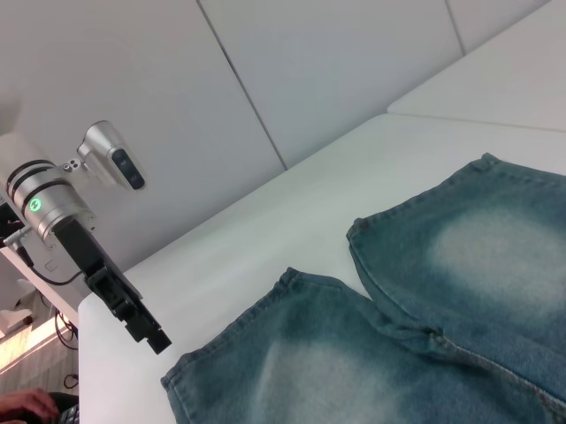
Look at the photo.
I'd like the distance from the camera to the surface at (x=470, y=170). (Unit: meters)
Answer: Approx. 0.599 m
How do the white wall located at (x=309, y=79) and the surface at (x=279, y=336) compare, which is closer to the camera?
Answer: The surface at (x=279, y=336)
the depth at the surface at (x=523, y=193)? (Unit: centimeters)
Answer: Approx. 51.6 cm
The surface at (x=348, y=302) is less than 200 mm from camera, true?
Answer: No
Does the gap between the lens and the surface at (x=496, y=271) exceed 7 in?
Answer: Yes
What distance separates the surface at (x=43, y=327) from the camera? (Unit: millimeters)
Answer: Approx. 2845 mm
